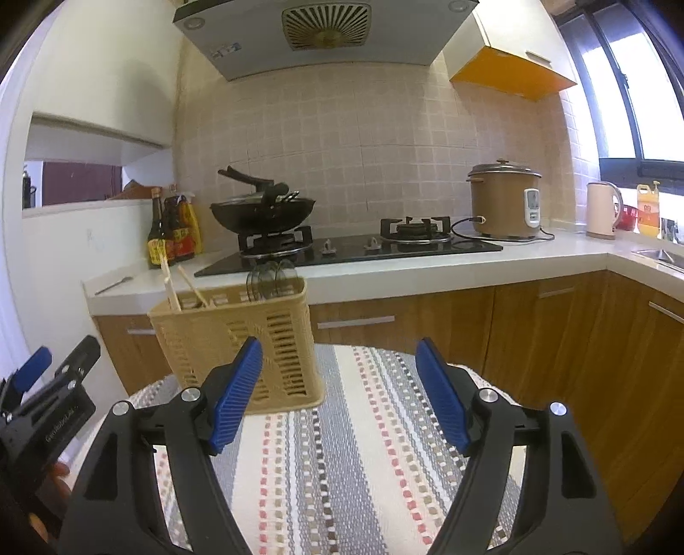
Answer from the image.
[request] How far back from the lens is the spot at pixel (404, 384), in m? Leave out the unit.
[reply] 0.302
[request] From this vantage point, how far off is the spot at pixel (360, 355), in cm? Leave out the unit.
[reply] 37.6
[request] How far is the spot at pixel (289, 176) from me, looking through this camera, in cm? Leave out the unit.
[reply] 95.6
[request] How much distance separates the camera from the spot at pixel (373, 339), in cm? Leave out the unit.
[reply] 49.1
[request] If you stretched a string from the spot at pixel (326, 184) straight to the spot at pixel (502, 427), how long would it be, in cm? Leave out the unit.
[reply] 100.3
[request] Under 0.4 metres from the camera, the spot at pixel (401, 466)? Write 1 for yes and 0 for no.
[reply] 1
